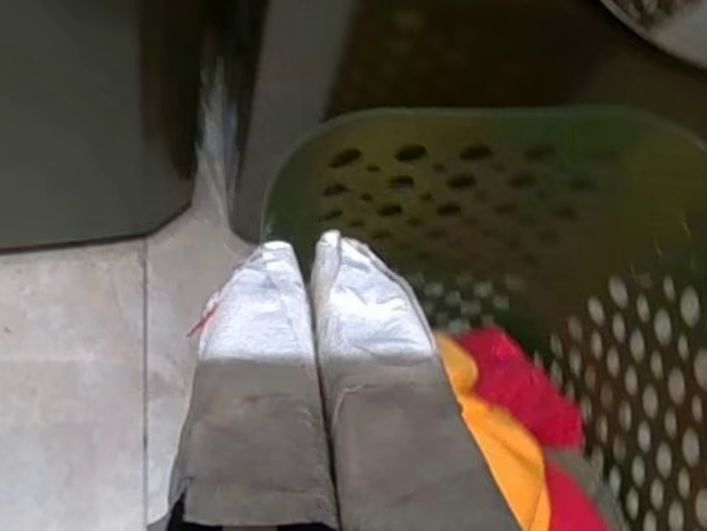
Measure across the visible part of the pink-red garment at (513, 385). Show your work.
True size ≈ 10.9 cm
Endpoints: (465, 333), (568, 446)
Size in the image = sqrt((568 - 465)^2 + (446 - 333)^2) = 153 px
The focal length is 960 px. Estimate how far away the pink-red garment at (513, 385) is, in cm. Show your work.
Distance = focal length * true size / size in the image = 960 * 10.9 / 153 = 68.4 cm
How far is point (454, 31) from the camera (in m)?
0.561
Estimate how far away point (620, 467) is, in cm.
64.7
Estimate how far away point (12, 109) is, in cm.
63.1
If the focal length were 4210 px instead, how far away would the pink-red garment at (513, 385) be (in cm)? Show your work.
Distance = focal length * true size / size in the image = 4210 * 10.9 / 153 = 299.9 cm
